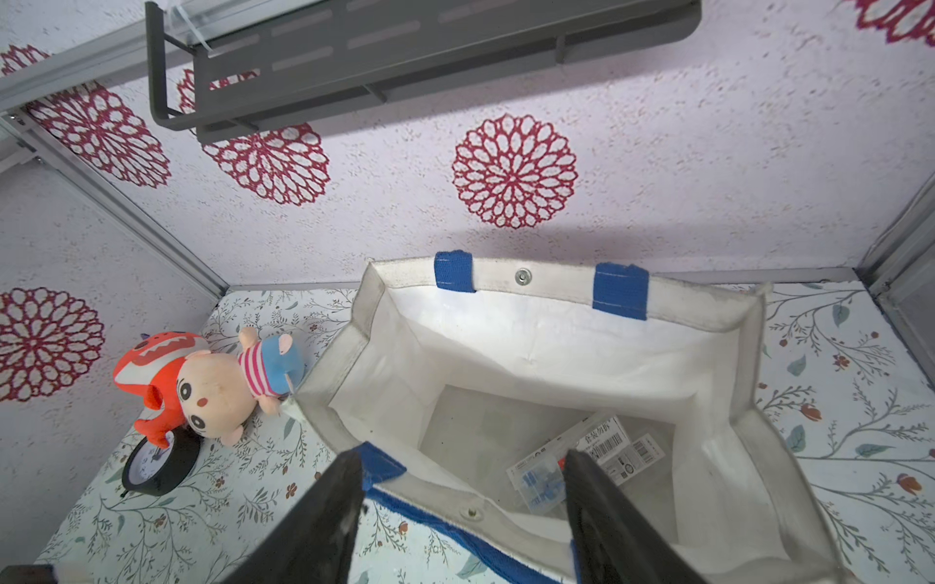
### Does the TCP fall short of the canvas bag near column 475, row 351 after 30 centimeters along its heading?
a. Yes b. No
b. No

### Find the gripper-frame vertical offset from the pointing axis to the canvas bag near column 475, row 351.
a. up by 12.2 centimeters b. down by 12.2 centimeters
b. down by 12.2 centimeters

